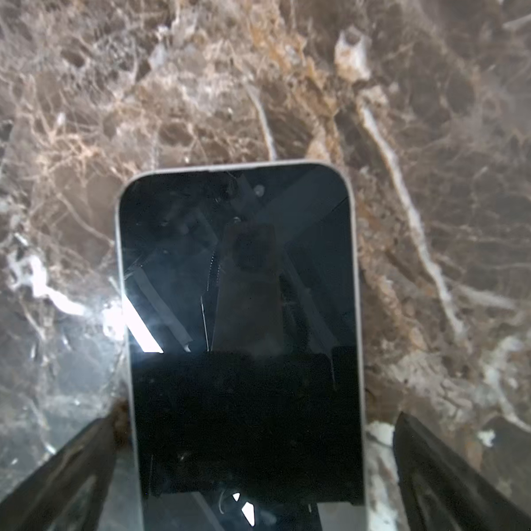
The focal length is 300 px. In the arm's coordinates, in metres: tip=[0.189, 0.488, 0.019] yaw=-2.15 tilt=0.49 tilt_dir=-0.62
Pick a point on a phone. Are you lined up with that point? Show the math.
Phone: pixel (238, 264)
Where the gripper would land: (251, 425)
Error right in the image: about -0.004 m
Error up in the image: about 0.050 m
Image right, in the arm's axes = (cos(yaw), sin(yaw)) = (cos(-2.15), sin(-2.15)) = (-0.547, -0.837)
Image up, in the arm's axes = (-sin(yaw), cos(yaw)) = (0.837, -0.547)
Move = error right * image right + error up * image up = -0.004 * (-0.547, -0.837) + 0.050 * (0.837, -0.547) = (0.044, -0.024) m
New position = tip + move = (0.189, 0.488) + (0.044, -0.024) = (0.233, 0.464) m
Distance to move = sqrt(0.044^2 + (-0.024)^2) = 0.050 m
Lined up (within 0.02 m)? 0.050 >= 0.02, so no
